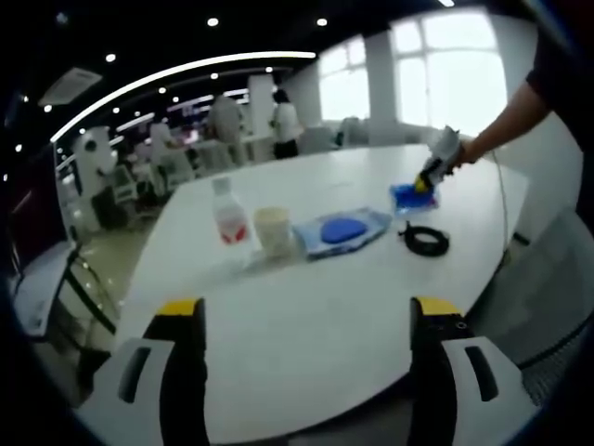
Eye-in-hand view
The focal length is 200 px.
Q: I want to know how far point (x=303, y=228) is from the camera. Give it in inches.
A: About 17.3 inches
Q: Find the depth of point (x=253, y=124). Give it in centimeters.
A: About 513.2 centimeters
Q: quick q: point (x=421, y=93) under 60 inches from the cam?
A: No
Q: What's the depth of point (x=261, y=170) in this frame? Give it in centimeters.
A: About 100.2 centimeters
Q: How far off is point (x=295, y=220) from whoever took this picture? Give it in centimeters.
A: About 50.1 centimeters
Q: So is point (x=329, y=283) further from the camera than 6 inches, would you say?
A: Yes
